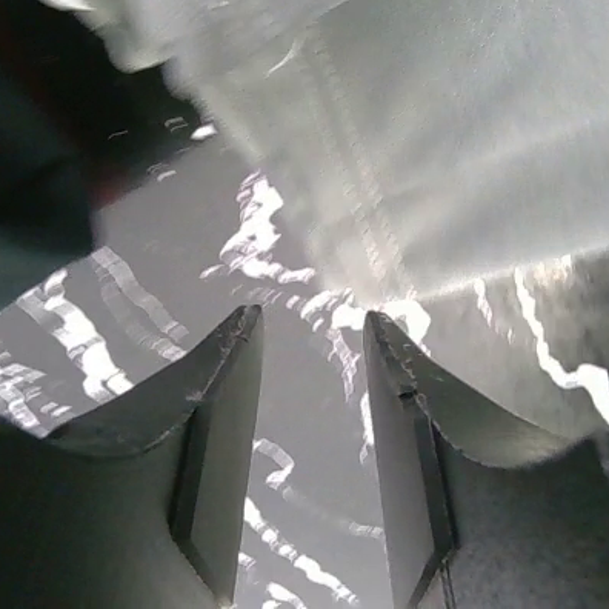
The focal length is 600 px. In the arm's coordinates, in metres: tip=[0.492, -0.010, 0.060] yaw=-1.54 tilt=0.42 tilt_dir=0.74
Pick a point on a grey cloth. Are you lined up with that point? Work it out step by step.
Grey cloth: pixel (483, 74)
Going straight down, the gripper lands at: (353, 238)
Error right in the image ≈ 0.031 m
Error up in the image ≈ 0.055 m
Image right, in the arm's axes = (cos(yaw), sin(yaw)) = (cos(-1.54), sin(-1.54)) = (0.031, -1.000)
Image up, in the arm's axes = (-sin(yaw), cos(yaw)) = (1.000, 0.031)
Move = error right × image right + error up × image up = 0.031 × (0.031, -1.000) + 0.055 × (1.000, 0.031) = (0.056, -0.029) m
Target = tip + move = (0.492, -0.010) + (0.056, -0.029) = (0.548, -0.039) m
Distance to move = √(0.056² + (-0.029)²) = 0.063 m
Lined up (within 0.02 m)? 0.063 ≥ 0.02, so no
